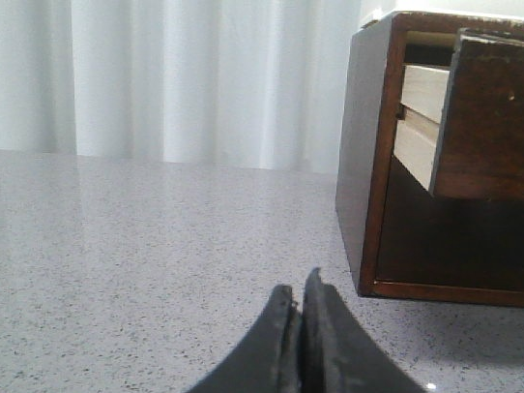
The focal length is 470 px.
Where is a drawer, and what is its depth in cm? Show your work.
Position in the image: (506, 123)
Edges: (502, 200), (515, 35)
Size in the image = sqrt((515 - 502)^2 + (200 - 35)^2) = 166 px
True size ≈ 7.7 cm
Depth = focal length * true size / size in the image = 470 * 7.7 / 166 = 21.8 cm
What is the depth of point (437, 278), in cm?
36.9
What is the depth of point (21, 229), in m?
0.459
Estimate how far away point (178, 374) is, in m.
0.271
